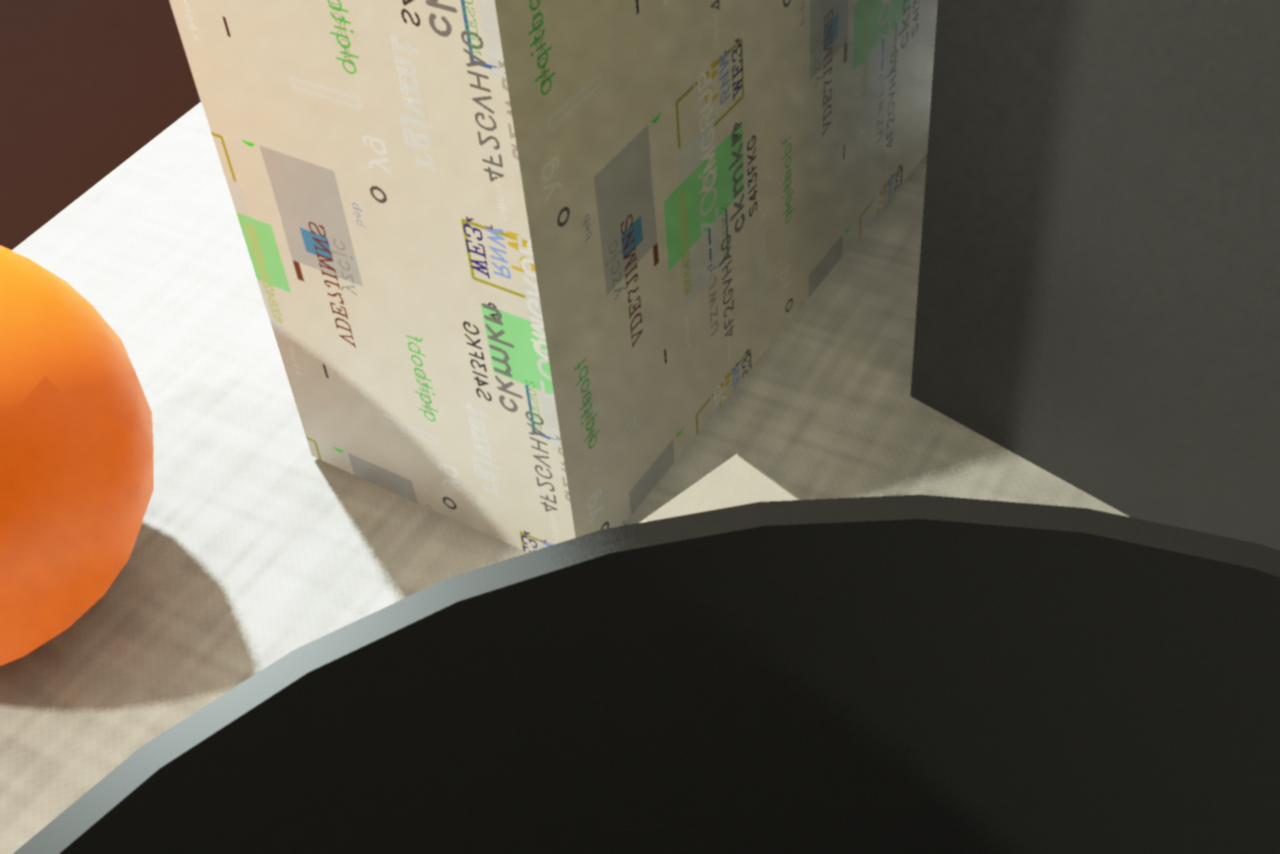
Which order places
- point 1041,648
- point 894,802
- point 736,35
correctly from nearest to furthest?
1. point 1041,648
2. point 894,802
3. point 736,35

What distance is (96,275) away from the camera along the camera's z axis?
1.093ft

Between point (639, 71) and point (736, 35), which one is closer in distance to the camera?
point (639, 71)

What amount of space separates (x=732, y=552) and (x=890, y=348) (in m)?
0.162

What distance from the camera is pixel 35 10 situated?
1.393 m

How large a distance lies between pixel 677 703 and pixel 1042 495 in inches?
5.13

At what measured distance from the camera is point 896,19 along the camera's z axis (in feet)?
0.986

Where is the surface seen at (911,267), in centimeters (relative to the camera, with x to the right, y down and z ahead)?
(5.5, -3.2, 31.6)

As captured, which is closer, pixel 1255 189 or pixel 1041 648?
pixel 1041 648

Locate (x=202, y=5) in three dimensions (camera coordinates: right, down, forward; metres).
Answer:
(-0.061, -0.059, 0.220)

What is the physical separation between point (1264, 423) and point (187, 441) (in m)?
0.188

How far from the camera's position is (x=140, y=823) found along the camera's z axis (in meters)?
0.129

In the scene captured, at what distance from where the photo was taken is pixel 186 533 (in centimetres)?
27.8

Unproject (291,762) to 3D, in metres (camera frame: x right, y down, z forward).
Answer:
(-0.031, 0.030, 0.139)

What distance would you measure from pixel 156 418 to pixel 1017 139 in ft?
0.550

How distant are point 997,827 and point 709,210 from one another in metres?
0.120

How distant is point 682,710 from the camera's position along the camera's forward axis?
0.159 metres

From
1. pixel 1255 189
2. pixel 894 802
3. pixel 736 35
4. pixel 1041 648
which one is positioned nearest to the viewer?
pixel 1041 648

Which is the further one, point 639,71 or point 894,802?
point 639,71

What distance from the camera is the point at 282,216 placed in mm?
243

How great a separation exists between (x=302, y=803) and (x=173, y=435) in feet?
0.547

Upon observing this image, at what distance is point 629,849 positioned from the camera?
0.570ft

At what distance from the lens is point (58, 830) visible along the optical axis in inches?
4.92
